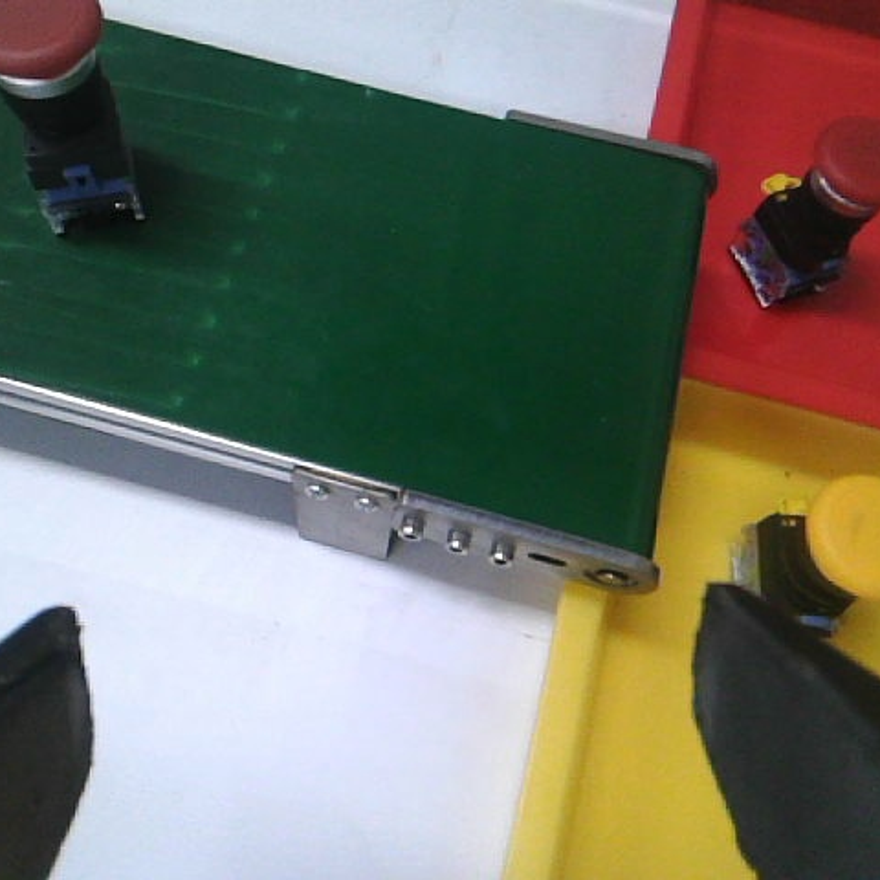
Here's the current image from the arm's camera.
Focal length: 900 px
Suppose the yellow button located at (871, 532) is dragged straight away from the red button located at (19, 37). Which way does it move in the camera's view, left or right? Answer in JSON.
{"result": "right"}
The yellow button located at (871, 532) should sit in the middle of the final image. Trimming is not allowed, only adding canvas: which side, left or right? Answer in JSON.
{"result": "right"}
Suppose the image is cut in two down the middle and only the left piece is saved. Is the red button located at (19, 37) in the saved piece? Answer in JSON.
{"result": "yes"}
